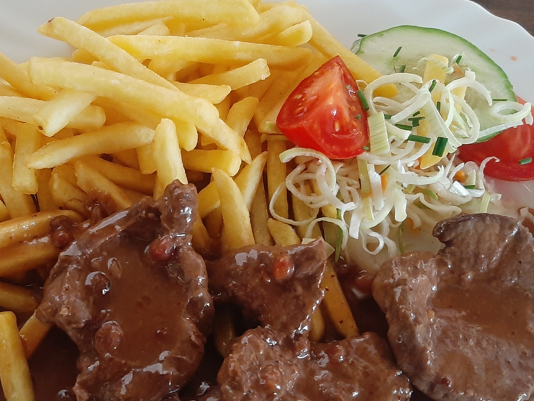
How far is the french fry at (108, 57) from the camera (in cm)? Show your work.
Endpoints: (47, 23), (177, 88)
Physical span ~ 5.6 cm
Span in pixels = sqrt((177 - 47)**2 + (88 - 23)**2) = 145 px
Focal length ~ 600 px
Depth = focal length * physical span / span in pixels = 600 * 5.6 / 145 = 23.2 cm
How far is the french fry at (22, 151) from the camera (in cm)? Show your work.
Endpoints: (29, 123), (24, 194)
Physical span ~ 2.4 cm
Span in pixels = sqrt((29 - 24)**2 + (194 - 123)**2) = 71 px
Depth = focal length * physical span / span in pixels = 600 * 2.4 / 71 = 20.3 cm
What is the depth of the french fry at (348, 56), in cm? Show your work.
Endpoints: (301, 6), (397, 91)
Physical span ~ 4.9 cm
Span in pixels = sqrt((397 - 301)**2 + (91 - 6)**2) = 128 px
Depth = focal length * physical span / span in pixels = 600 * 4.9 / 128 = 23.0 cm
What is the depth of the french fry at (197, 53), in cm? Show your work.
Endpoints: (114, 44), (311, 55)
Physical span ~ 6.8 cm
Span in pixels = sqrt((311 - 114)**2 + (55 - 44)**2) = 197 px
Depth = focal length * physical span / span in pixels = 600 * 6.8 / 197 = 20.7 cm
